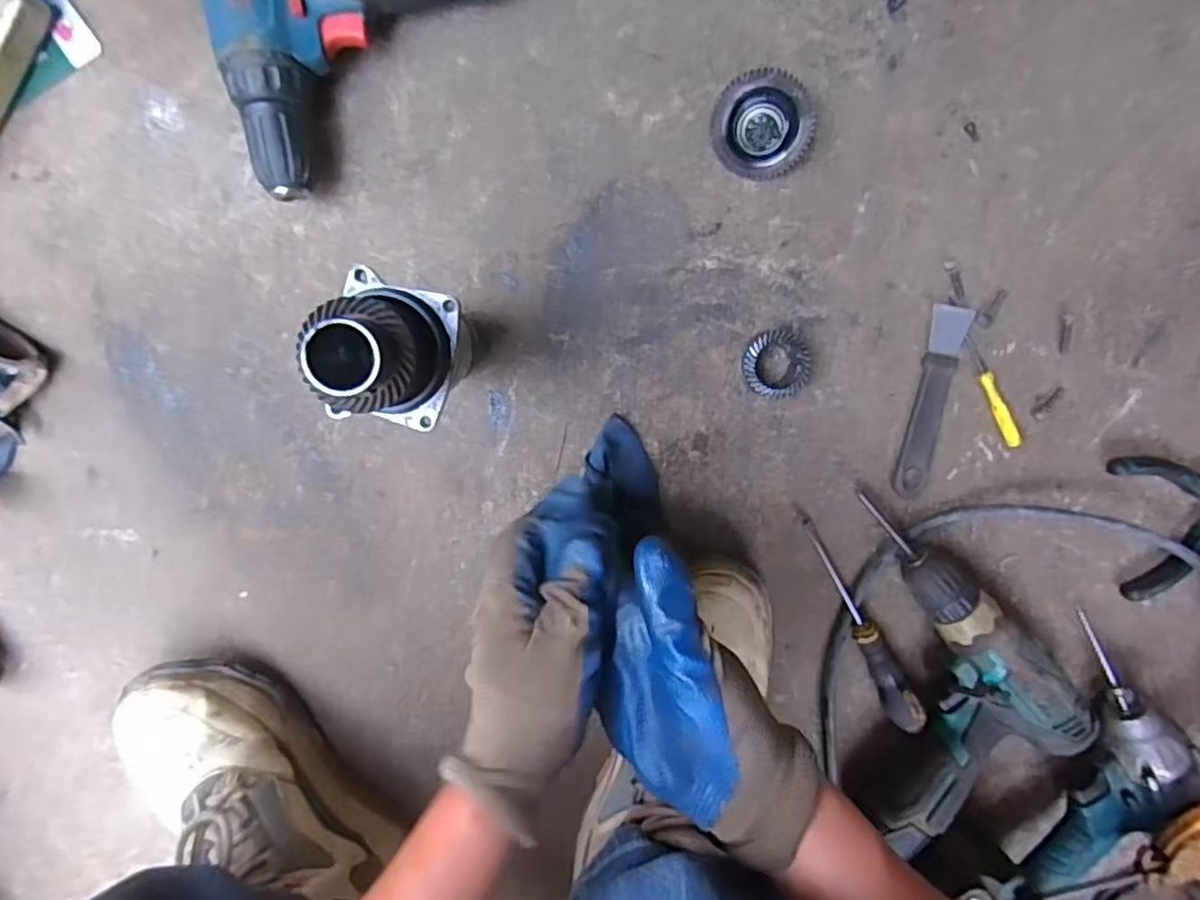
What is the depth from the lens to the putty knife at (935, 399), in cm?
49.3
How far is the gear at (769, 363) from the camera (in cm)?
47.0
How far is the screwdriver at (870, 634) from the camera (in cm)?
50.4
